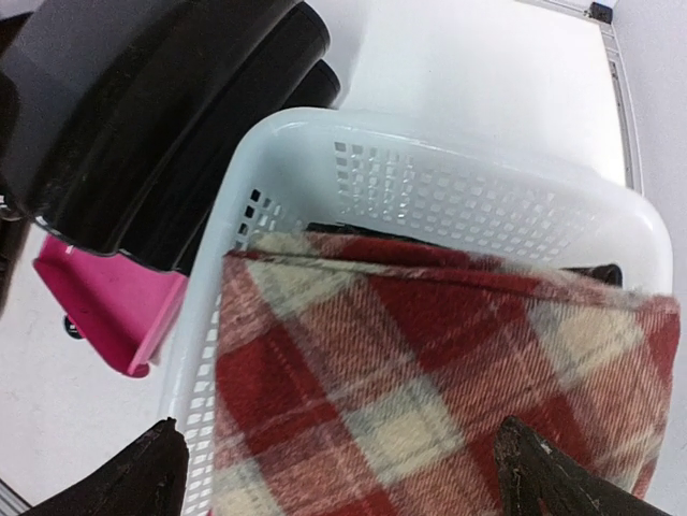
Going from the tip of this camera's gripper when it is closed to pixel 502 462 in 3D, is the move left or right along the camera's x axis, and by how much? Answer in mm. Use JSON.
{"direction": "right", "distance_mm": 46}

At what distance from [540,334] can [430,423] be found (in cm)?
6.0

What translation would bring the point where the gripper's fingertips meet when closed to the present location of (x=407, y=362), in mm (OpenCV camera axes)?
(29, -8, 54)

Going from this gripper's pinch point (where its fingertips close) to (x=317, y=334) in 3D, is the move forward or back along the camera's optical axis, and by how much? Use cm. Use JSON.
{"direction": "forward", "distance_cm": 5.7}

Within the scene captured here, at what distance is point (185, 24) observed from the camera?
136 millimetres

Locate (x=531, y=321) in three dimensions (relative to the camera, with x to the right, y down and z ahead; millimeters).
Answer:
(80, 26, 136)

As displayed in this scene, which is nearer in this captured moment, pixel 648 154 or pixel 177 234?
pixel 177 234

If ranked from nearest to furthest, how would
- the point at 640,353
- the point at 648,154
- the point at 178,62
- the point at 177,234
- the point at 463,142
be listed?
1. the point at 640,353
2. the point at 178,62
3. the point at 463,142
4. the point at 177,234
5. the point at 648,154

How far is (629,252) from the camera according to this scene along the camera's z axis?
6.66 inches

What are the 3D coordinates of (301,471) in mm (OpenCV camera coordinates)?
(-16, 98, 152)

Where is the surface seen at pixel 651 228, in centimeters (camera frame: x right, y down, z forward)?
(17.8, -1.7, 15.6)

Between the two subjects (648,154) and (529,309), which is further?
(648,154)

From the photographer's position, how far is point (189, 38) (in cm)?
14.0

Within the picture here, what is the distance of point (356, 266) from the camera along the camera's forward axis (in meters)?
0.151

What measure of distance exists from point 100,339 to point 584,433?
336 mm

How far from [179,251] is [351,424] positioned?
0.140 m

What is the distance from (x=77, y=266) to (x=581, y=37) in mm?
588

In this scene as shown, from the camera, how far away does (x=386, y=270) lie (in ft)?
0.486

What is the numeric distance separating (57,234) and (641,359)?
25.4 centimetres

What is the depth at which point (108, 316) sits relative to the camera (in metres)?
0.293

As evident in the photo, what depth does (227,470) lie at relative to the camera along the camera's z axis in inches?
6.07

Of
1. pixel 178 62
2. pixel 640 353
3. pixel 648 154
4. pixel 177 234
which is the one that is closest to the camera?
pixel 640 353

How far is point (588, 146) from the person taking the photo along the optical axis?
273 millimetres

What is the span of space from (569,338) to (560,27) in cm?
36.5

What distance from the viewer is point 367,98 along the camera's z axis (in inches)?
12.14

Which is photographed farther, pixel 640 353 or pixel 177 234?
pixel 177 234

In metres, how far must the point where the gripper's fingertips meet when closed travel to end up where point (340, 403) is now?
0.060
